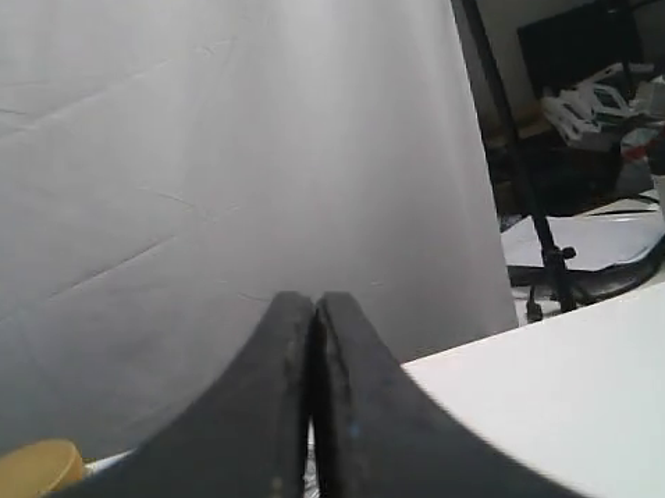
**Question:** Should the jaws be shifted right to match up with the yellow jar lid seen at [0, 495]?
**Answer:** no

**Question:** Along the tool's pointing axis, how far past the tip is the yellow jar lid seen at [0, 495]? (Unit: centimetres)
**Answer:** approximately 23.1 centimetres

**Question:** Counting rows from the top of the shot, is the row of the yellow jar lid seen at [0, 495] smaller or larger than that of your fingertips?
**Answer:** larger

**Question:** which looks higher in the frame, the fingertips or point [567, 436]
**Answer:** the fingertips

